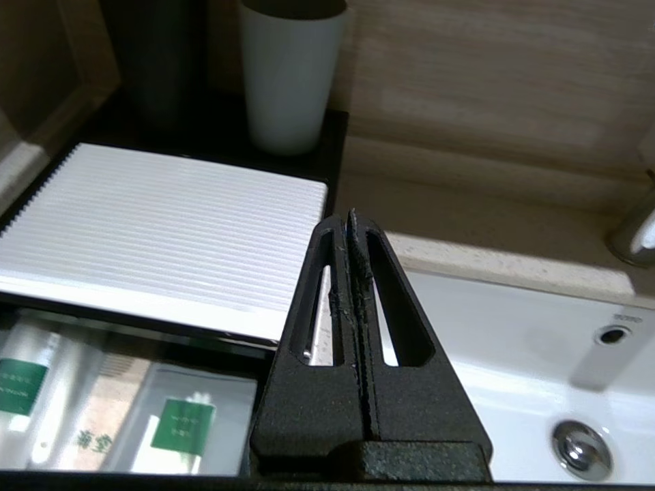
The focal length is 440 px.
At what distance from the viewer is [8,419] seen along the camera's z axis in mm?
216

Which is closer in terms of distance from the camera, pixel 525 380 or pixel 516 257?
pixel 516 257

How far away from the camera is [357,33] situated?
37.2 cm

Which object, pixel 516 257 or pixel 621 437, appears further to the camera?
pixel 621 437

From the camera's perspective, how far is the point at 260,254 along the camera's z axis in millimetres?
283

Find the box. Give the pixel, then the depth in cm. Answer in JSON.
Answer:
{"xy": [145, 232], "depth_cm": 28.3}

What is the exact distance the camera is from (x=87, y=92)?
0.43 m

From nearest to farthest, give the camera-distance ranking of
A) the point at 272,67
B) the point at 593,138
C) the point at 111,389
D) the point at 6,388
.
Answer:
the point at 6,388 → the point at 111,389 → the point at 272,67 → the point at 593,138

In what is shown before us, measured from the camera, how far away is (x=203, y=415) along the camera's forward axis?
0.817 ft

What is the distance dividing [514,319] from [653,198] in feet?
0.52

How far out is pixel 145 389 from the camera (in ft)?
0.84

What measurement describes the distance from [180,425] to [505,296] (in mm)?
299

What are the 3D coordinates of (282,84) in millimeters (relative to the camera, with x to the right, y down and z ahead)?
(-33, -116, 317)

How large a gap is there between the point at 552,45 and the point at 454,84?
0.08 metres

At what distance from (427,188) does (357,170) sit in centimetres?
7.2

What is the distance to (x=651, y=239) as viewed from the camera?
0.40 meters

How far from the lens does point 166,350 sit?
0.897 ft

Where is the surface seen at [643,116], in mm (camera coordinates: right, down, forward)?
(265, -109, 382)
